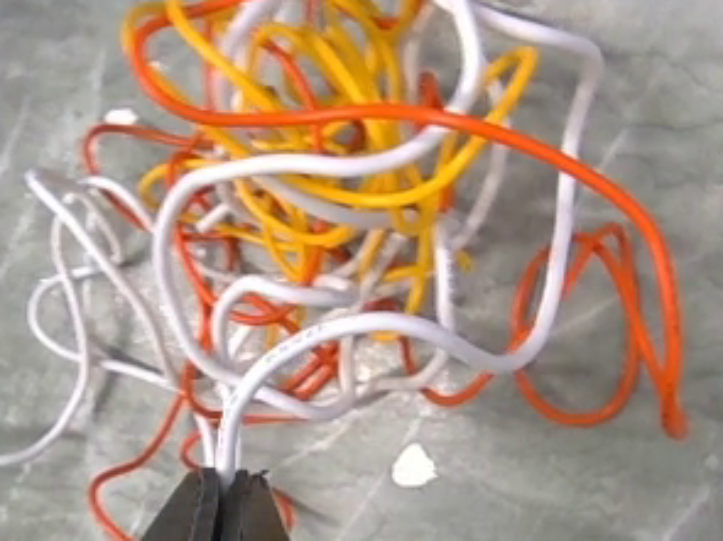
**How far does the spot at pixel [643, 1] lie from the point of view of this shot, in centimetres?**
The depth is 18.7 cm.

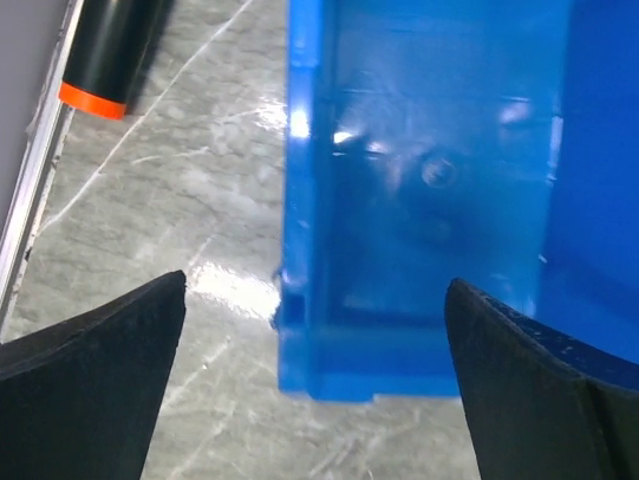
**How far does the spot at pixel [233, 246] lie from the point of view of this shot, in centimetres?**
The depth is 27.7 cm.

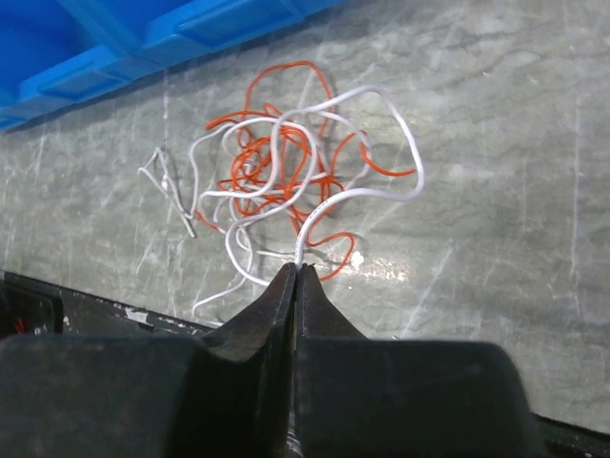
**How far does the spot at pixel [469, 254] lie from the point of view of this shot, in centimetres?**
The depth is 21.1 cm.

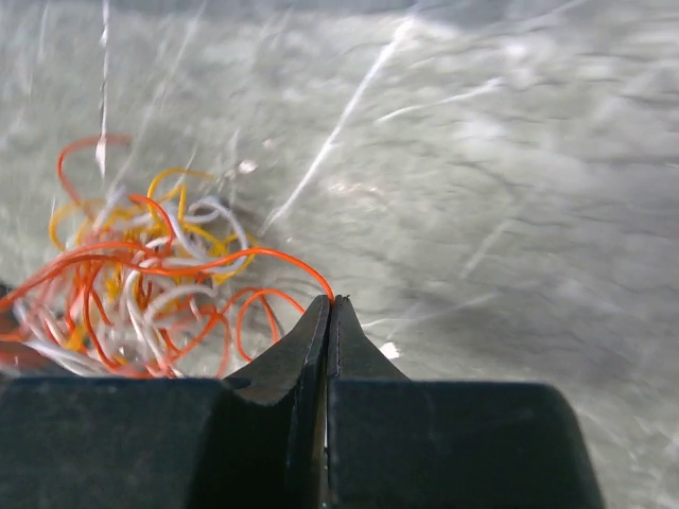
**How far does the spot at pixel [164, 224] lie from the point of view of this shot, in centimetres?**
The depth is 20.1 cm.

